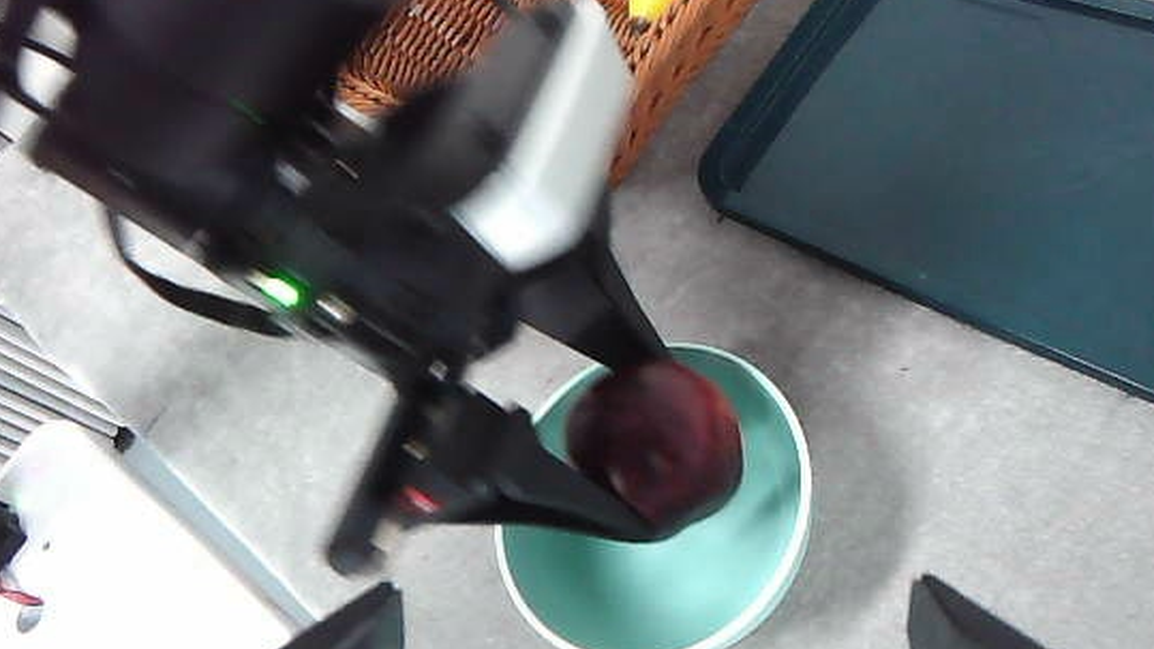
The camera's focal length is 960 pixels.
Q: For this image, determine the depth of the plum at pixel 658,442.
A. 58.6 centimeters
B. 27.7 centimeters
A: B
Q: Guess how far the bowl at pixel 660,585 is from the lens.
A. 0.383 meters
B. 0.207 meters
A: A
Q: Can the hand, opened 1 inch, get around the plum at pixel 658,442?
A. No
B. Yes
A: A
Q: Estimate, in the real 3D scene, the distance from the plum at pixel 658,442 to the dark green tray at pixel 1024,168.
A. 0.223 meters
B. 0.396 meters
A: A
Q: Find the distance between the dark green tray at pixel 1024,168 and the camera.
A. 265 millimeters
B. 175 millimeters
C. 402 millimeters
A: C
